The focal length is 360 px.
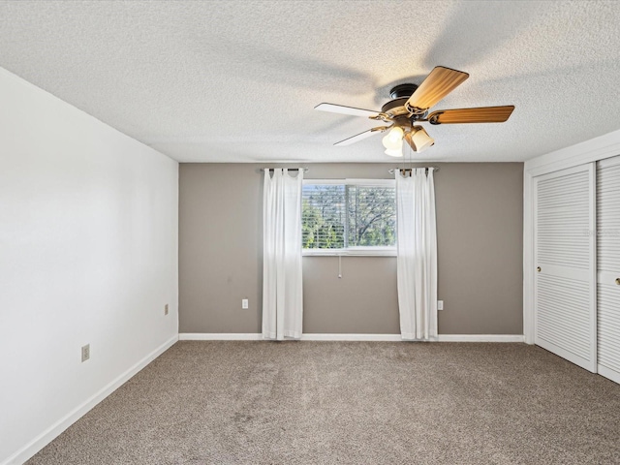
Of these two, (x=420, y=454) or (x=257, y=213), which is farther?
(x=257, y=213)

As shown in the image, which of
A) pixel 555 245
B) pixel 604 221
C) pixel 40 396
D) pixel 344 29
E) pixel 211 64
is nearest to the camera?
pixel 344 29

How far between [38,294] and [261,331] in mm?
2654

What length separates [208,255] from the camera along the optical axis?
177 inches

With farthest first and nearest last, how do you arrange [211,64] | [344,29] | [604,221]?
[604,221] > [211,64] > [344,29]

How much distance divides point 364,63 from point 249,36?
60 centimetres

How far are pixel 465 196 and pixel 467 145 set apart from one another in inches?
40.2

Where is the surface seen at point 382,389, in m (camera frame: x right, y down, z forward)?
(0.61, 1.34, 3.06)

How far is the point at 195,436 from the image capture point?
7.77 ft

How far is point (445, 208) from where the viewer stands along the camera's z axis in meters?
4.47

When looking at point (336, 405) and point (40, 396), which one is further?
point (336, 405)

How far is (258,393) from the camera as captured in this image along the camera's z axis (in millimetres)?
2982

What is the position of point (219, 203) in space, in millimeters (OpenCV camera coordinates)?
(-1133, -357, 4500)

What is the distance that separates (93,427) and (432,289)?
357 cm

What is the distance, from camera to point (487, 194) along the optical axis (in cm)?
446

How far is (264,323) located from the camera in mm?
4375

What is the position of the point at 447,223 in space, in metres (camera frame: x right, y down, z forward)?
(1.70, -0.11, 4.47)

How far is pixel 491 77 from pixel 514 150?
2.12 meters

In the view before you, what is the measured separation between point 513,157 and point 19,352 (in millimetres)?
4782

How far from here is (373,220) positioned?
454 cm

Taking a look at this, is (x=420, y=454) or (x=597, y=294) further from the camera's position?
(x=597, y=294)

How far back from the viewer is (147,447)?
7.41ft

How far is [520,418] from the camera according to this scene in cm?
259
